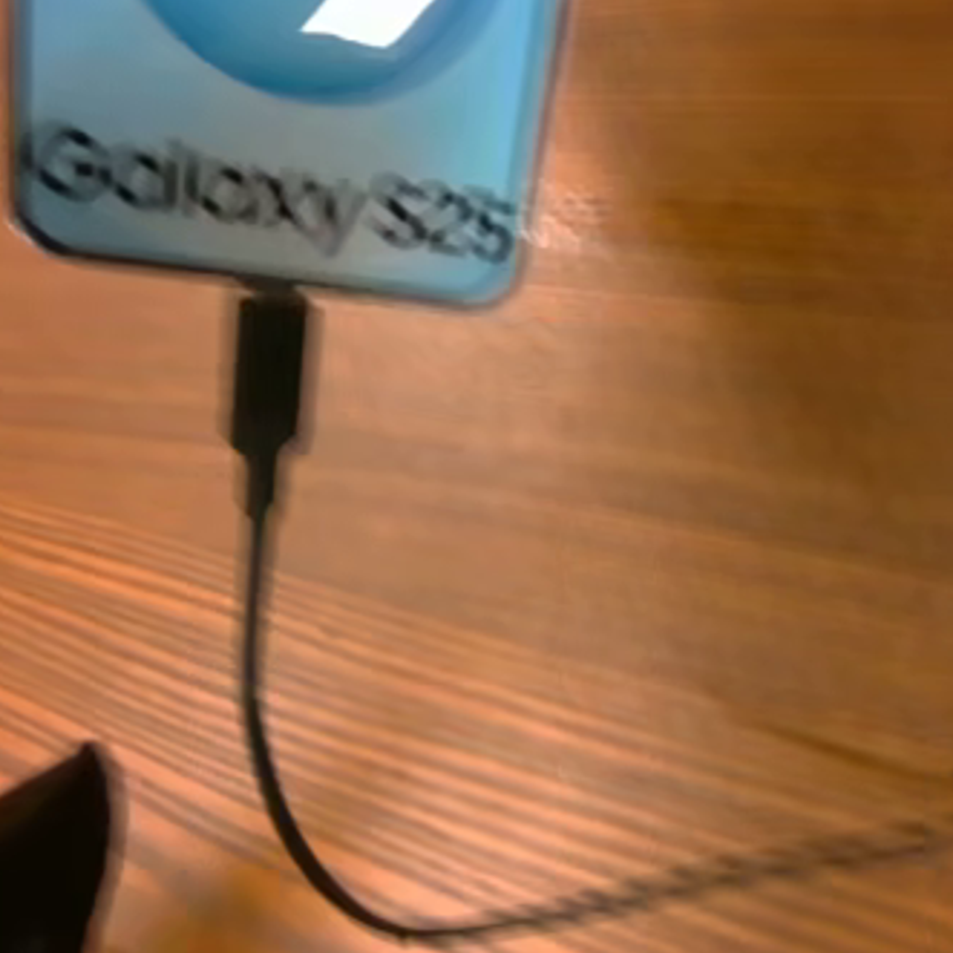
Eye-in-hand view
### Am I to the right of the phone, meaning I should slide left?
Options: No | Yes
Yes

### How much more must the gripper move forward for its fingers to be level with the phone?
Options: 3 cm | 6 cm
6 cm

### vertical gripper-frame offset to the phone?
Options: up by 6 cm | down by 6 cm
up by 6 cm

